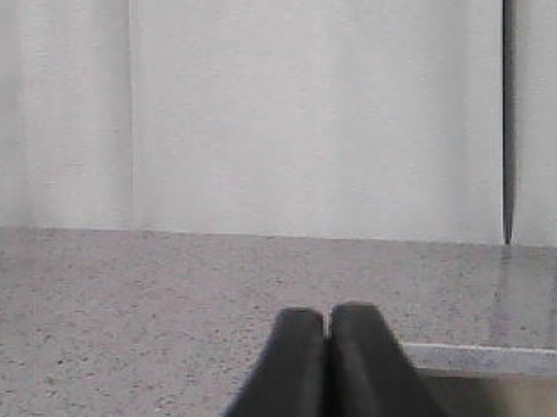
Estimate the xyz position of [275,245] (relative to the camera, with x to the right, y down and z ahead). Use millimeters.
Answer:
(-3, 26, 617)

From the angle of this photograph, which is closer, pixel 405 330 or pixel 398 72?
pixel 405 330

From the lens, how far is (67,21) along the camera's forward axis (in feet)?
1.999

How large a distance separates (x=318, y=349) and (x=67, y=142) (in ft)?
1.850

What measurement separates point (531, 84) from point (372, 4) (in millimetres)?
125

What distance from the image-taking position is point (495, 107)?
603 mm

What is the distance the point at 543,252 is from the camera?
61.2 cm

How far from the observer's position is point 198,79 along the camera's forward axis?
2.026 ft

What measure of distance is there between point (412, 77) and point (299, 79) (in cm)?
8.1

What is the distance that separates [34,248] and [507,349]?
327mm

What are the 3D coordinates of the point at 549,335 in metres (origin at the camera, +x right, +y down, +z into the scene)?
(0.150, 0.070, 0.486)

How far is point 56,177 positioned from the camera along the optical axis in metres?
0.644

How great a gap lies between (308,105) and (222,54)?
72 millimetres

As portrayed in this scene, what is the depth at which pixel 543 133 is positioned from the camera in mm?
606

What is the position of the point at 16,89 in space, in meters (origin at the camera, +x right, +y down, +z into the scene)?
(-0.193, -0.088, 0.626)

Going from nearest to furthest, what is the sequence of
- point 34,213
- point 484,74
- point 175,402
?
point 175,402 → point 484,74 → point 34,213

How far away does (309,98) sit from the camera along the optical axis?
0.617 meters

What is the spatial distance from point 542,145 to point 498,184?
0.041m

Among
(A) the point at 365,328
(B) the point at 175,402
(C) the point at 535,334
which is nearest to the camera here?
(A) the point at 365,328

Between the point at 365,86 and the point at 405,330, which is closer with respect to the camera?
the point at 405,330

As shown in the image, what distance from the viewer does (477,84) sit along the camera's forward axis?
60.0 cm

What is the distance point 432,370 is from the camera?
1.561 ft

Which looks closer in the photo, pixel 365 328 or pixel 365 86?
pixel 365 328
